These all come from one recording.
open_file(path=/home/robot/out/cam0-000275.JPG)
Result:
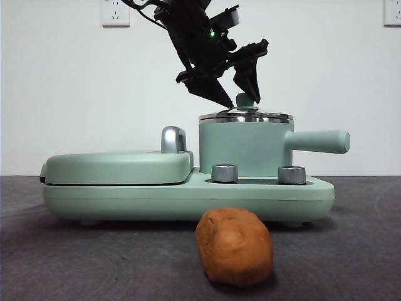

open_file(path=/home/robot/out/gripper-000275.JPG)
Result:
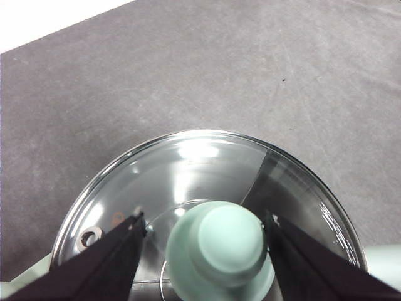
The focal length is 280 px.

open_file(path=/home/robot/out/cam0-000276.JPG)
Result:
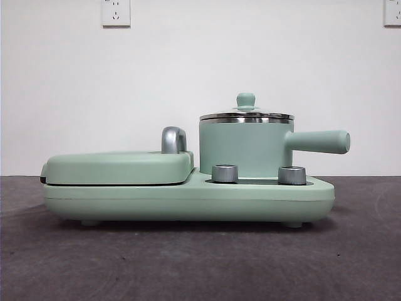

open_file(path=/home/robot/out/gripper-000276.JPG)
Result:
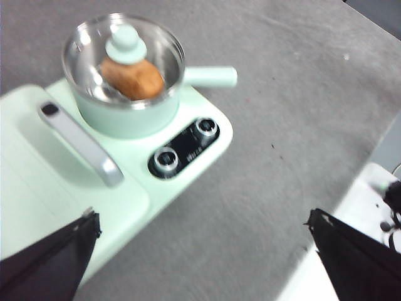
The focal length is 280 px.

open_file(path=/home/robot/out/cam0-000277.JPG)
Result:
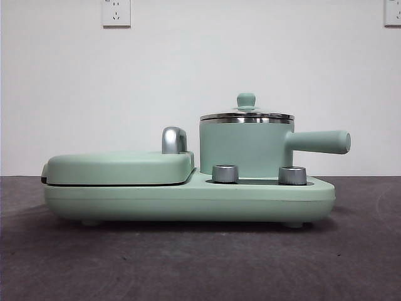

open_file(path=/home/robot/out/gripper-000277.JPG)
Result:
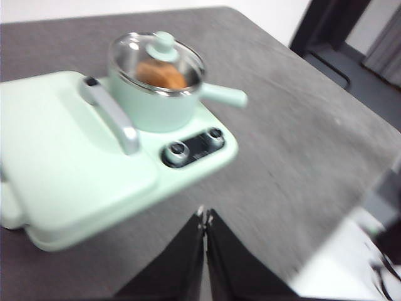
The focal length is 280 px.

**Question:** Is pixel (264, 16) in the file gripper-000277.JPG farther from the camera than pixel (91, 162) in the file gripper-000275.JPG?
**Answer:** yes

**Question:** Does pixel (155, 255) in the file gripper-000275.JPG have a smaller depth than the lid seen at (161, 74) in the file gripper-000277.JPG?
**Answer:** yes

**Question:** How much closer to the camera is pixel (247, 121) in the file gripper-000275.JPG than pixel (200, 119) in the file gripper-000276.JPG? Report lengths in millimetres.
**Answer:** 63 mm

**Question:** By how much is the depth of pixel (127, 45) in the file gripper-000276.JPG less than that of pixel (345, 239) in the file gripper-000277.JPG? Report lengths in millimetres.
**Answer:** 173 mm

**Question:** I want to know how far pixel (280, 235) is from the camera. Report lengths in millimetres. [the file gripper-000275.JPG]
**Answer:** approximately 100 mm

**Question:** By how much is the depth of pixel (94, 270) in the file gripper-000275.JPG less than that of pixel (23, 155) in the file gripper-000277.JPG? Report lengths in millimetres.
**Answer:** 270 mm

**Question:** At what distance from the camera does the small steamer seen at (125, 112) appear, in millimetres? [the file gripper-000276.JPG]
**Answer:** approximately 356 mm

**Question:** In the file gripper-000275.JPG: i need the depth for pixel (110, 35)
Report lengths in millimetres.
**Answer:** approximately 438 mm

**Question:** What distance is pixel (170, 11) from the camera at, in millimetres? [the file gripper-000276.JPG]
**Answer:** approximately 643 mm

